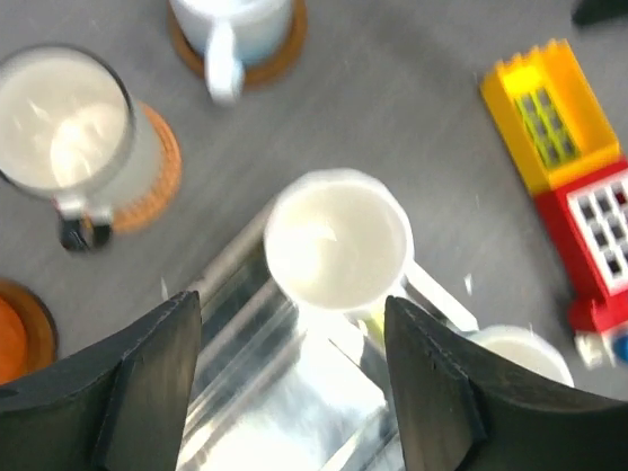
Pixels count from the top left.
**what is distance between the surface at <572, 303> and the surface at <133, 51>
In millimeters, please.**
408 mm

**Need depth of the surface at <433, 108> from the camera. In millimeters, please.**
405 mm

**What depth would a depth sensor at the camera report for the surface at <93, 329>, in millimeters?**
363 mm

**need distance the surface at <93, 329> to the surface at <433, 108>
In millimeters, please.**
322 mm

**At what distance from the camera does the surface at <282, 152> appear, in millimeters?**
390 mm

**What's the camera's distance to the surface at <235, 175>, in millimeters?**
385 mm

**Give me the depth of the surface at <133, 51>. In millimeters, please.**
386 mm

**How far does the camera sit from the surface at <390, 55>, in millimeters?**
405 mm

